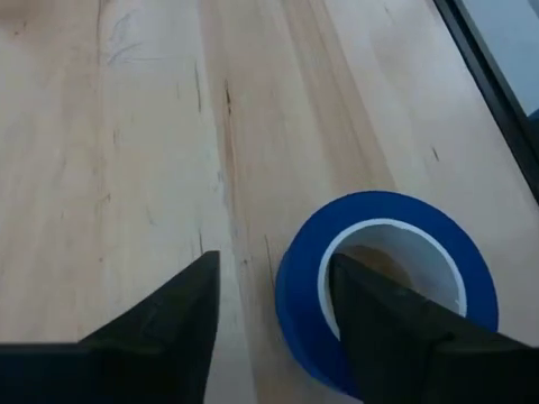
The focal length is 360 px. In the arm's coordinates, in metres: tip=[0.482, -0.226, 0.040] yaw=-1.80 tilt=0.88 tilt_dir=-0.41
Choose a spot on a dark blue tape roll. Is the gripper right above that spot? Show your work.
Dark blue tape roll: pixel (312, 342)
Spot straight below the gripper: (263, 283)
Error right in the picture ~ 0.007 m
Error up in the picture ~ -0.022 m
Picture right, in the arm's axes = (cos(yaw), sin(yaw)) = (cos(-1.80), sin(-1.80)) = (-0.227, -0.974)
Picture up, in the arm's axes = (-sin(yaw), cos(yaw)) = (0.974, -0.227)
Move = error right * picture right + error up * picture up = 0.007 * (-0.227, -0.974) + (-0.022) * (0.974, -0.227) = (-0.023, -0.002) m
New position = tip + move = (0.482, -0.226) + (-0.023, -0.002) = (0.459, -0.228) m
Length of the move = sqrt((-0.023)**2 + (-0.002)**2) = 0.023 m
Lined up (within 0.02 m)? 0.023 >= 0.02, so no
